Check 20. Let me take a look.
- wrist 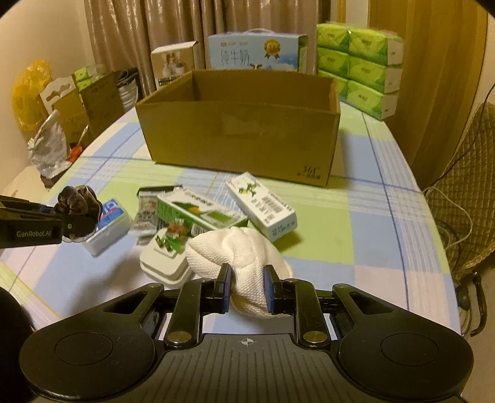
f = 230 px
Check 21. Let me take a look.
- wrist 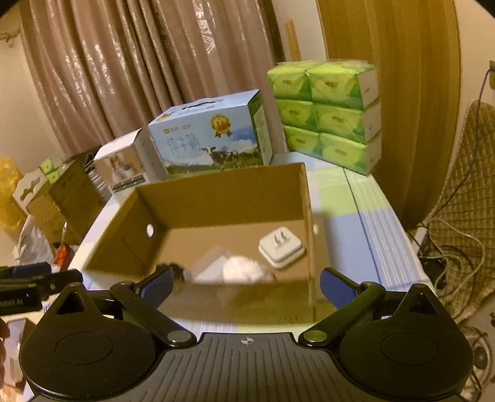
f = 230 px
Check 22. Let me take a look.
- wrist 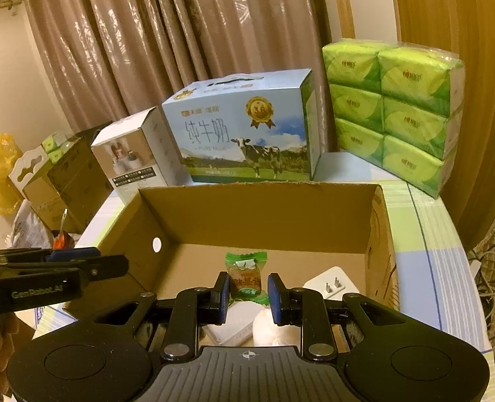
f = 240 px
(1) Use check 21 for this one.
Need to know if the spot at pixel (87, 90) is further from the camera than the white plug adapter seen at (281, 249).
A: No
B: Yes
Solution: B
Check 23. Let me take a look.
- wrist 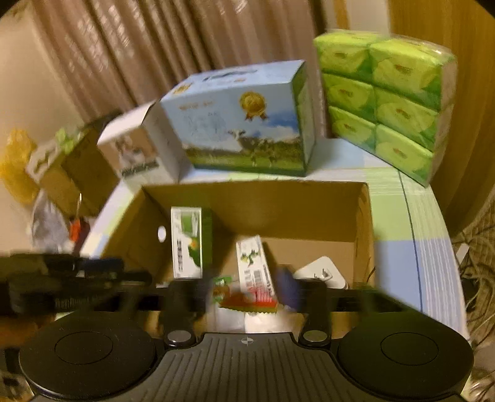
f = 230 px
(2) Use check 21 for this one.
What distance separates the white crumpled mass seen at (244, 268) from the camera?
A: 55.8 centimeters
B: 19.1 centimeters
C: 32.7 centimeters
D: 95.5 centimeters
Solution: C
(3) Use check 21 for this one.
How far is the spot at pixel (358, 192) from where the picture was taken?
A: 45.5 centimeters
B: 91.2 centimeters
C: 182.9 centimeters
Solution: A
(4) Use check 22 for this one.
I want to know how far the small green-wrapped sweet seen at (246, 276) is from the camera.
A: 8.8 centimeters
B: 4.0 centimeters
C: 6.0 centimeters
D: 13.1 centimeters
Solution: D
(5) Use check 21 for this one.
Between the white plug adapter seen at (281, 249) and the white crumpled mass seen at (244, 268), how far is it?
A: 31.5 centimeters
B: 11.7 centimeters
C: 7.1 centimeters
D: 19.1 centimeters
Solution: C
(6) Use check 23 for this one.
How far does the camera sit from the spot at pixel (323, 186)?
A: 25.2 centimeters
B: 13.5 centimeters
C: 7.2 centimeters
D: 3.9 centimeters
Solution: A
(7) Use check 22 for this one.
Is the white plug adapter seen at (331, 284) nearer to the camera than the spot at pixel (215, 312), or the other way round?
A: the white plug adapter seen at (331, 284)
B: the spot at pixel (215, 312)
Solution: B
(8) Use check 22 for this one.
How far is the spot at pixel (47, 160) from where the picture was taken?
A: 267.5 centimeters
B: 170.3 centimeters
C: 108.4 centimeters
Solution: C
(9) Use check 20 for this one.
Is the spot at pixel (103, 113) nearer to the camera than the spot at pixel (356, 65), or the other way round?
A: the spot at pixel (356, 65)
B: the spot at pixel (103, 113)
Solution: A
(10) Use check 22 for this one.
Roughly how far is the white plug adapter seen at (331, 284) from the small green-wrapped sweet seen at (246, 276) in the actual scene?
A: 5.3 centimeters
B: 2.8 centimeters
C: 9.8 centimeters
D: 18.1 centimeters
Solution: D
